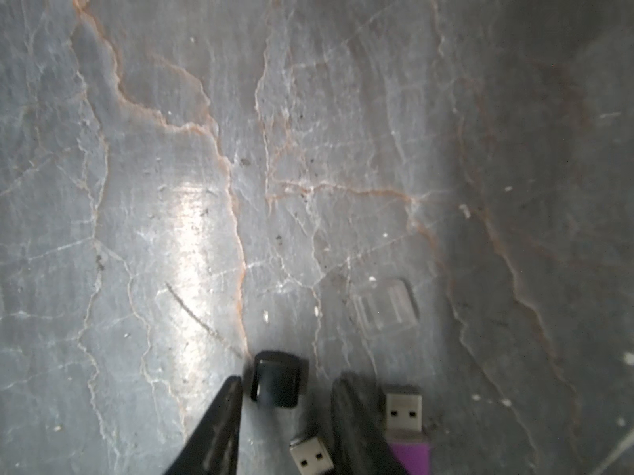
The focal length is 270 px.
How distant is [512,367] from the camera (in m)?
0.097

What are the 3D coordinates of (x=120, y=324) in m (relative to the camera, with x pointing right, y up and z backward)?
(-0.076, -0.031, -0.096)

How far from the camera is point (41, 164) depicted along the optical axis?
3.61 inches

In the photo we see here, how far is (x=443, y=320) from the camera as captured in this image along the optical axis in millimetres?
96

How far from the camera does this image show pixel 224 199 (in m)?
0.093

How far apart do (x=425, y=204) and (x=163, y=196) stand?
9.2cm

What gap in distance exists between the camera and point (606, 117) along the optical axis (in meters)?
0.092

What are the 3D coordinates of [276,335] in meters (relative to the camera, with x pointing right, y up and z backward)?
(-0.015, -0.033, -0.096)

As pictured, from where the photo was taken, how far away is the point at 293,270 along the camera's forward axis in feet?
0.310

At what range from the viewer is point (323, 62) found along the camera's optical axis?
0.295 feet

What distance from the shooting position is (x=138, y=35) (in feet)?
0.292

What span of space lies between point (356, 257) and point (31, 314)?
0.426 feet

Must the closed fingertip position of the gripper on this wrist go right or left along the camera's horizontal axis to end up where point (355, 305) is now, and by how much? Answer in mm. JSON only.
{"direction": "right", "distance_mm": 22}

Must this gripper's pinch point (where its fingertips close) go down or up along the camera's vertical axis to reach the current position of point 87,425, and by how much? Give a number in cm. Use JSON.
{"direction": "down", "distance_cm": 2.0}

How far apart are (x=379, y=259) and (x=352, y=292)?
1.4cm

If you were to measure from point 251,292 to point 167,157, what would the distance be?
0.181 ft

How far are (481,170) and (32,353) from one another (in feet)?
0.592

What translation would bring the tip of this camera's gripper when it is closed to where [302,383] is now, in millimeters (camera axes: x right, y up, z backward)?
(4, 1, -2)

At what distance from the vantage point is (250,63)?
0.295 feet

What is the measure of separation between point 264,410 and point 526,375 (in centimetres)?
9.1

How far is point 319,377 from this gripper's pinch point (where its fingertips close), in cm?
1.1

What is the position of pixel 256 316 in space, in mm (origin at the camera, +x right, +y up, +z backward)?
(-23, -27, -95)
